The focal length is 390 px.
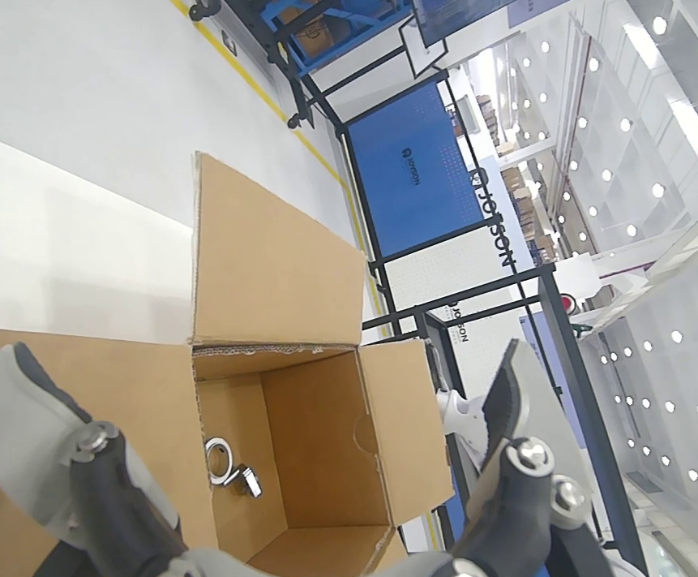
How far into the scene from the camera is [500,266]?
10.460 ft

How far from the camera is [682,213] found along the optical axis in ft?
13.138

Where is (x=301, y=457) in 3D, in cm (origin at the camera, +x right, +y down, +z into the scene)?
(-6.4, 23.0, 50.7)

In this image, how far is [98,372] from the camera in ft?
0.553

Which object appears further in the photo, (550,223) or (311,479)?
(550,223)

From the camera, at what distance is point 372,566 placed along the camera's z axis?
1.177ft

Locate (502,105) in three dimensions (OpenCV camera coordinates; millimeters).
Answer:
(1772, -2116, 4787)

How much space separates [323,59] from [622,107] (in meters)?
3.170

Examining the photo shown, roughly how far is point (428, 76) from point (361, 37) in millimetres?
799

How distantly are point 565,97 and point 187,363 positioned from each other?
17.672 feet

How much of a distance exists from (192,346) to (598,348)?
616.0 centimetres

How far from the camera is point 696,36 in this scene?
326.7cm

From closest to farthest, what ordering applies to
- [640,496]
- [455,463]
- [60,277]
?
1. [60,277]
2. [455,463]
3. [640,496]

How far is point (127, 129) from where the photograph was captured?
4.349ft

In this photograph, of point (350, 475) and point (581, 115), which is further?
point (581, 115)

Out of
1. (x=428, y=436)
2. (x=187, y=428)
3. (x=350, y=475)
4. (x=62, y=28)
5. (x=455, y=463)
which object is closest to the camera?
(x=187, y=428)

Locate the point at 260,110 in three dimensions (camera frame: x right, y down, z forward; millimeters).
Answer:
(-539, -1078, 2425)

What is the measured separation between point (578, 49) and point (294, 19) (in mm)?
3056

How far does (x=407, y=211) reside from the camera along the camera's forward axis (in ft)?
11.610

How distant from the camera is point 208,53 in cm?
203.5

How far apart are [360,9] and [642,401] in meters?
5.498

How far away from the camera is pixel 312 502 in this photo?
19.34 inches
